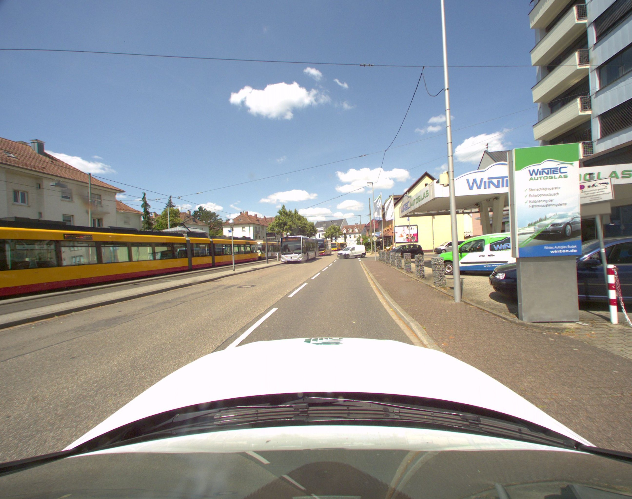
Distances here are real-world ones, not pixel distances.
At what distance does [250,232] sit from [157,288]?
220 ft

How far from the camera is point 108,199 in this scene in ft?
99.8

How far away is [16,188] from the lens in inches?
887

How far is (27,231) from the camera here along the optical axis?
10.2 meters

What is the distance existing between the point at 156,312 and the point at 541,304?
8.33 meters

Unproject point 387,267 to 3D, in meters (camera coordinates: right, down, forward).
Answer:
(4.47, 1.30, 15.74)

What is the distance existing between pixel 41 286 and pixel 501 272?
17.4m

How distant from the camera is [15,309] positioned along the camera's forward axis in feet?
25.0

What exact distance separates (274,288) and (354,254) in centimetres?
2434

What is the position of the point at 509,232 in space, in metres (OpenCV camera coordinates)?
(3.44, -0.28, 4.30)

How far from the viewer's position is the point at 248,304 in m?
6.54

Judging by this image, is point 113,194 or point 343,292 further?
point 113,194

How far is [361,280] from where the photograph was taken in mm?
11016

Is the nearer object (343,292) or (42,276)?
(343,292)

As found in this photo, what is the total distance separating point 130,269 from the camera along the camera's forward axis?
14.8m

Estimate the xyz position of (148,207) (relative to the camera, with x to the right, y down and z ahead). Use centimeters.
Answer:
(-3534, -821, 4858)

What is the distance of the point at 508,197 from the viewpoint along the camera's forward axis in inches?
169

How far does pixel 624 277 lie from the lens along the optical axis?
4.37m

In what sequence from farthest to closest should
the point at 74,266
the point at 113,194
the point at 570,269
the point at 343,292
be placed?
the point at 113,194, the point at 74,266, the point at 343,292, the point at 570,269

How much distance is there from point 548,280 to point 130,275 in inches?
751

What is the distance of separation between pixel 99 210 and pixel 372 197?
109ft

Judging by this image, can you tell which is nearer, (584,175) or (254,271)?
(584,175)

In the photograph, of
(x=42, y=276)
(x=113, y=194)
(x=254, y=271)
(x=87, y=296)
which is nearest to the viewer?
(x=87, y=296)
